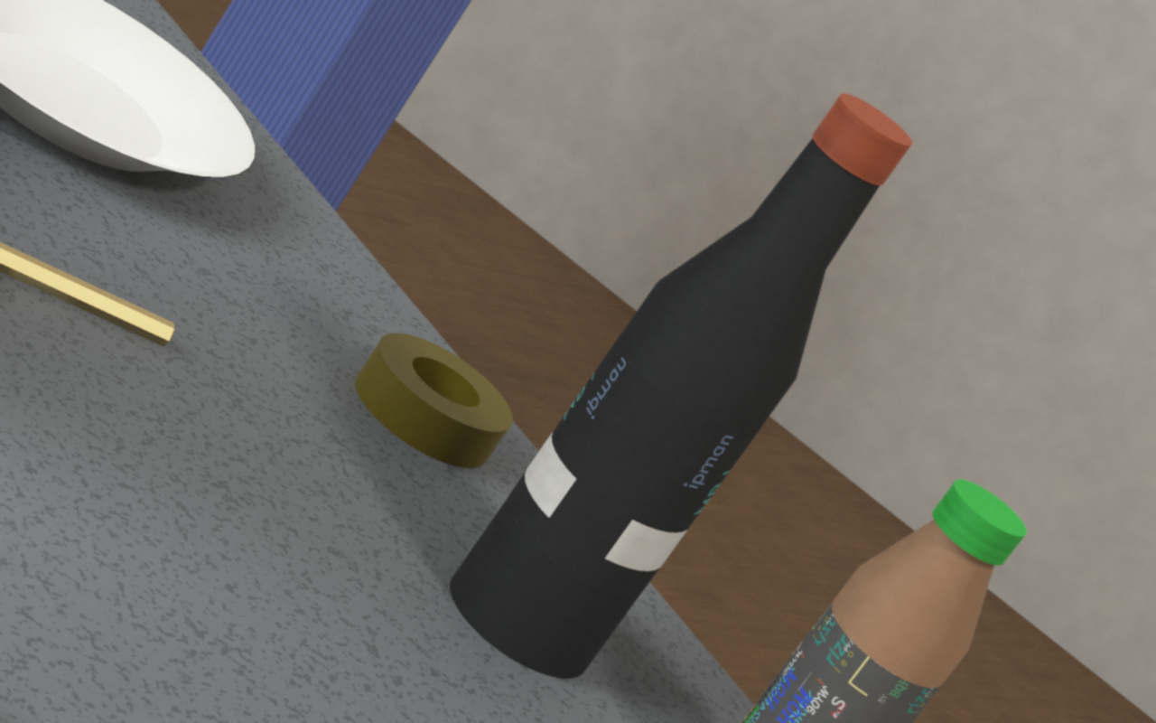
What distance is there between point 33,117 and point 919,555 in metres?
0.421

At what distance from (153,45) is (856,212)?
425 mm

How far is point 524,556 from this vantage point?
107.6 cm

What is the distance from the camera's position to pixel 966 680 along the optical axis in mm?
3787

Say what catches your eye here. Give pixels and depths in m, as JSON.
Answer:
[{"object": "bottle", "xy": [898, 620], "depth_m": 1.022}]

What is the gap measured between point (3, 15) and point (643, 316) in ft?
1.269

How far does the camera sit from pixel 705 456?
105.7cm

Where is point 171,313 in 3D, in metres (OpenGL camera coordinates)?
(-0.157, 0.019, -1.165)

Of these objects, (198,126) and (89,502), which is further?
(198,126)

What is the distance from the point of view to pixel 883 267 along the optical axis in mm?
4104

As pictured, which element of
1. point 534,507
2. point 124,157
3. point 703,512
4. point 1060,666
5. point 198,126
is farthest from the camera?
point 1060,666

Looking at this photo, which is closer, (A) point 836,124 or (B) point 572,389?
(A) point 836,124

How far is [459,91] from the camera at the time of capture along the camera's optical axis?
4.286 m

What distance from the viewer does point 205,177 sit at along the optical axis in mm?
1302

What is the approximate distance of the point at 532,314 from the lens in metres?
3.987

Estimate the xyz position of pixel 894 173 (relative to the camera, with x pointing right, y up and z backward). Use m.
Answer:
(0.427, 0.254, -4.080)

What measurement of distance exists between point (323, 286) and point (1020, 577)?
9.609ft

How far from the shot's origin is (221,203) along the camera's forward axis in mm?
1288
